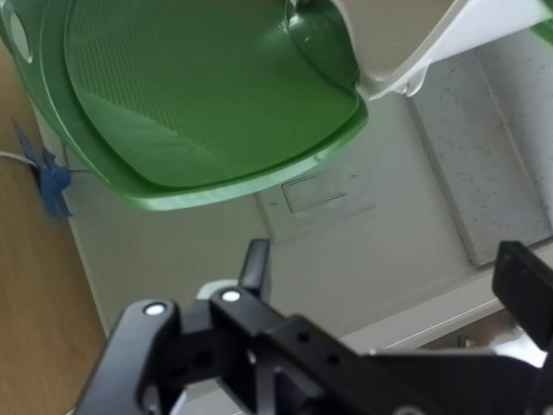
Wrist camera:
1. Tell me the distance from the viewpoint to pixel 528,140.
About 0.471 m
2. How far is pixel 375,243 from me, looking through this camera?
About 0.458 m
3. How long would a straight line from pixel 76,280 to pixel 94,245 be?
About 0.051 m
4. is pixel 170,343 nearer to camera compared to pixel 94,245
Reply YES or NO.
YES
5. Pixel 105,68 and pixel 76,280: which of them is farther from the lens?
Pixel 76,280
6. Can you tell if pixel 181,389 is more than 0.16 m away from the camera? Reply YES or NO.
NO
7. Kindly provide the distance between pixel 181,389 and pixel 528,140.
About 0.493 m
8. How far is pixel 105,68 away from pixel 170,343?
About 0.245 m
